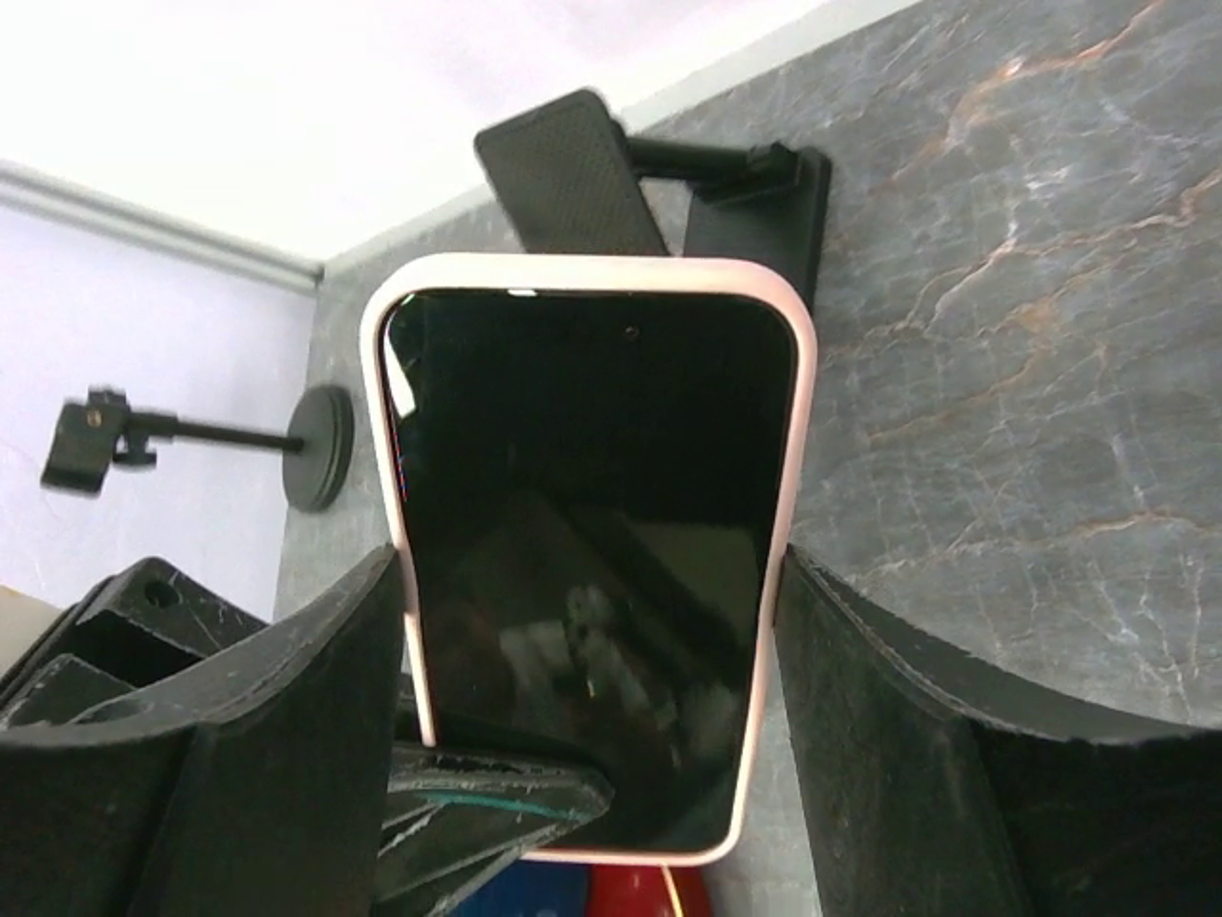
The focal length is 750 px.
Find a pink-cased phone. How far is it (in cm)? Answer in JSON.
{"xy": [440, 272], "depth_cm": 11.9}
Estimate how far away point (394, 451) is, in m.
0.134
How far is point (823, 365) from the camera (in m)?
0.299
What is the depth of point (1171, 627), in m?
0.205
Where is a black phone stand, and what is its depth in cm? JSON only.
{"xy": [566, 170], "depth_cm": 24.7}
